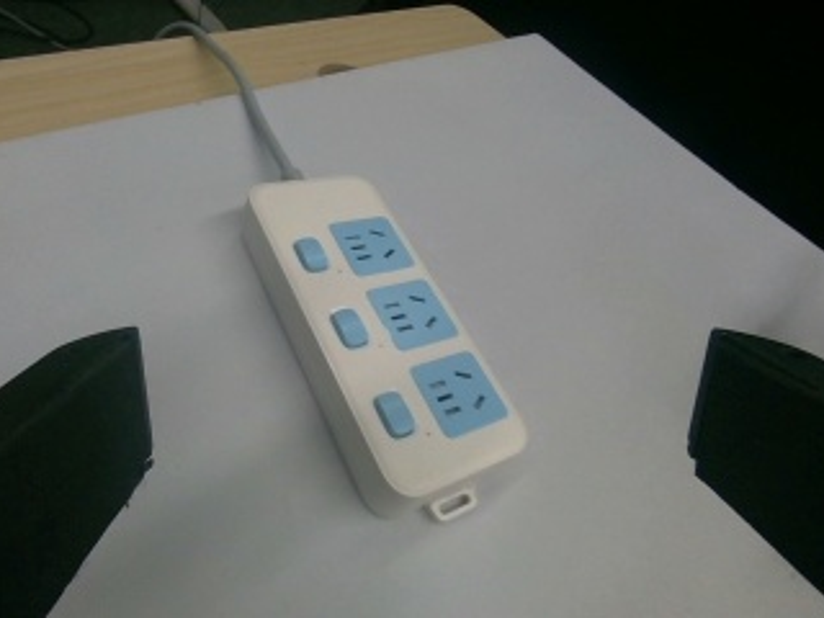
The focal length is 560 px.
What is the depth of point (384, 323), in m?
0.246
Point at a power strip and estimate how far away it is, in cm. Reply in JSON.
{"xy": [423, 418], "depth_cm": 22.4}
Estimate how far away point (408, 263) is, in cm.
27.2
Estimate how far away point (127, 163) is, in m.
0.294
